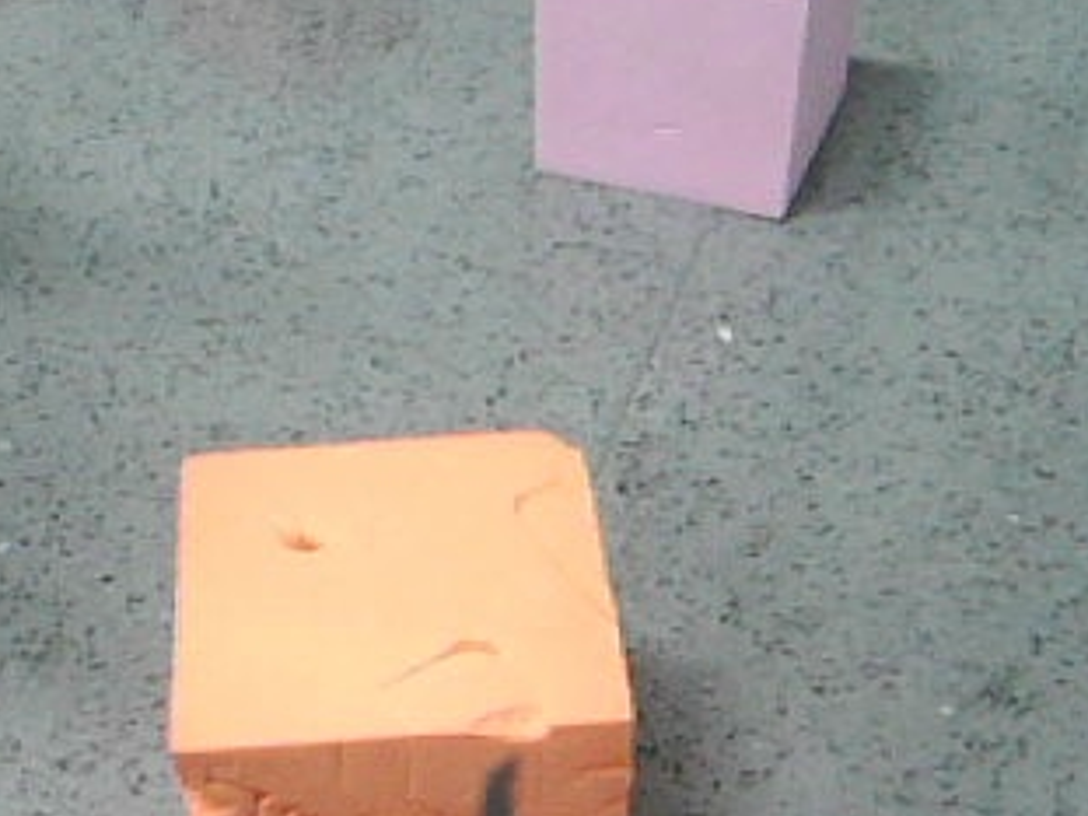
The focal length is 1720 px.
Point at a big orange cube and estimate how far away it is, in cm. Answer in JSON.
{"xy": [397, 607], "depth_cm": 24.5}
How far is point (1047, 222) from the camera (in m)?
0.403
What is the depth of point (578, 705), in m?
0.233
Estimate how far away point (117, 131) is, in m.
0.444
